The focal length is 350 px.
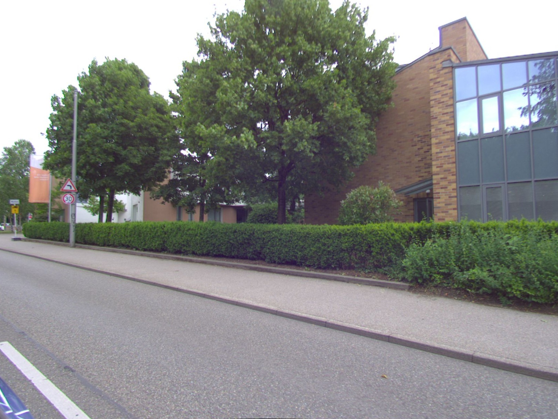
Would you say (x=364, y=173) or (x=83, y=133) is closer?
(x=364, y=173)

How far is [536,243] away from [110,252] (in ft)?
54.0

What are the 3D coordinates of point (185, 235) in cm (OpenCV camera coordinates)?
(-362, 99, 1334)

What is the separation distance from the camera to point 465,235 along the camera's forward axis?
25.6ft

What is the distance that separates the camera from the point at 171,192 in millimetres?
21549

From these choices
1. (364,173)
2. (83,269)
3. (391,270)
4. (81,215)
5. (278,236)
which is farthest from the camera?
(81,215)

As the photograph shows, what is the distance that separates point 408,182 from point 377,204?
578 cm

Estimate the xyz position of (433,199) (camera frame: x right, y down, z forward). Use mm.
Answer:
(6356, -410, 14526)

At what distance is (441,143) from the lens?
1257cm

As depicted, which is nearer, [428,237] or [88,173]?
[428,237]

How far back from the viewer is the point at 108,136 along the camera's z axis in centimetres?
2026

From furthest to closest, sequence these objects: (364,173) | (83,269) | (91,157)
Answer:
(91,157) → (364,173) → (83,269)

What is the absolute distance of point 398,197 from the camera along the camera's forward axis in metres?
10.4

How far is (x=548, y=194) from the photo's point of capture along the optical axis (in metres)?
10.7

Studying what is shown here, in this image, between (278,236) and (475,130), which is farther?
(475,130)

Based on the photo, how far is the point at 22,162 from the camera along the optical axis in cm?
4263

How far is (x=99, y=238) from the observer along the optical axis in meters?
18.3

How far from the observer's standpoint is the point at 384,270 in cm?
871

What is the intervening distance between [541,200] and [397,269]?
6.09 metres

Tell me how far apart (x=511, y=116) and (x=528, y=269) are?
7298mm

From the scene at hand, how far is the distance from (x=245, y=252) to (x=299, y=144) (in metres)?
3.86

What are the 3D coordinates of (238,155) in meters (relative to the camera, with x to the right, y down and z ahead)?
(-1.39, -1.77, 11.73)

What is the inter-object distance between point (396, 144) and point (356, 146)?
5080 millimetres
